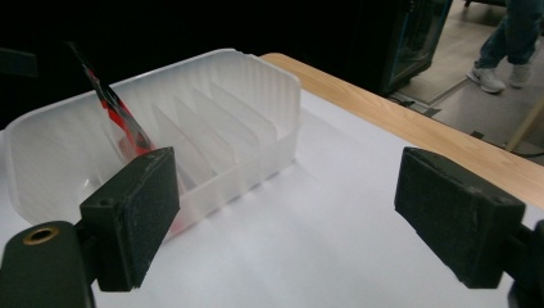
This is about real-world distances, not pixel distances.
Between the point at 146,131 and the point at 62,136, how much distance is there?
0.255ft

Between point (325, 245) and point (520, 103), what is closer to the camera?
point (325, 245)

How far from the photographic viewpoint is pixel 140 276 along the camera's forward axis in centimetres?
7.1

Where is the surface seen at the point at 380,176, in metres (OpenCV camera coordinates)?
(0.114, 0.024, 0.291)

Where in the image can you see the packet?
(112, 107)

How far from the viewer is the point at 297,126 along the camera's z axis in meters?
0.280

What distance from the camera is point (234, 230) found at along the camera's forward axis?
25.1 cm

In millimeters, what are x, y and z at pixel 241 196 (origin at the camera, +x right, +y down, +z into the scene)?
(-30, 43, 279)

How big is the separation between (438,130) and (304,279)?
0.940 feet

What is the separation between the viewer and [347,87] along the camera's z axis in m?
0.471

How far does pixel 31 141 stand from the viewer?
0.787 feet

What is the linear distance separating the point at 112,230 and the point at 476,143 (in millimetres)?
414

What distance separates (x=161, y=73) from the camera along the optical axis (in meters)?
0.298

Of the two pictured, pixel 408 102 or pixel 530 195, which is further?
pixel 408 102

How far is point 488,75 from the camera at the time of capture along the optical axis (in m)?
1.680

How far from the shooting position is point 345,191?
0.278m

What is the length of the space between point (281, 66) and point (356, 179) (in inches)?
13.04

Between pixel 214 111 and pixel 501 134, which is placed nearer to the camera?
pixel 214 111
